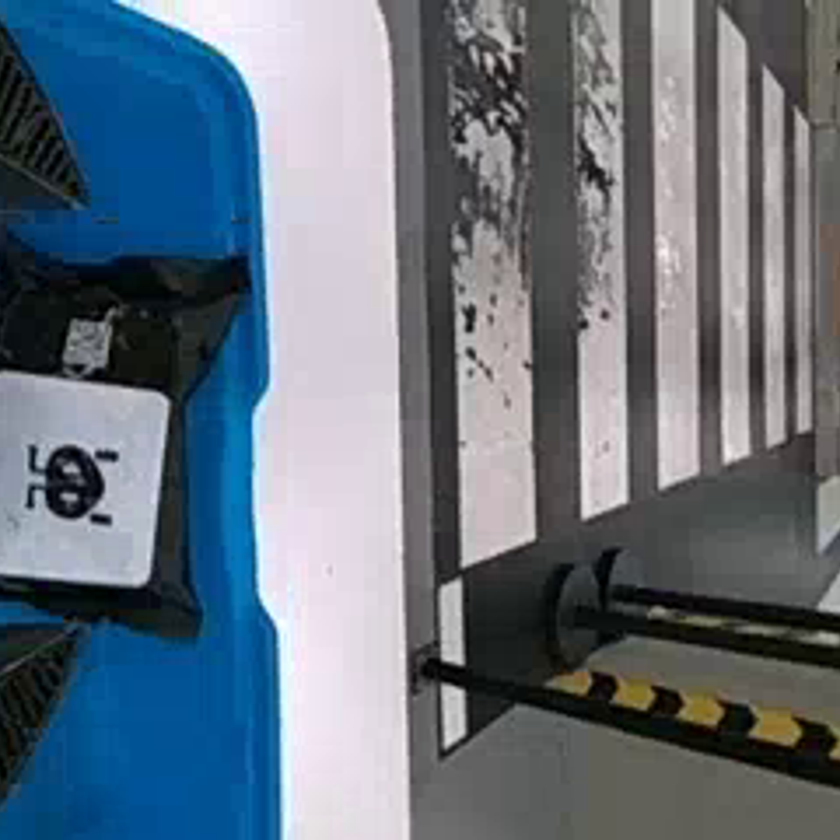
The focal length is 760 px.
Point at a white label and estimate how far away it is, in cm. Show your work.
Location: (75, 432)
Opposite edges: (60, 583), (82, 384)
Size in the image = √((82 - 60)² + (583 - 384)²) = 200 px
Physical size ≈ 6.5 cm
Depth = focal length × physical size / size in the image = 760 × 6.5 / 200 = 24.7 cm
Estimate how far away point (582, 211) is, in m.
2.457
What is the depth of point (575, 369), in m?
2.428
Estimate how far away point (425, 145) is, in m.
1.777
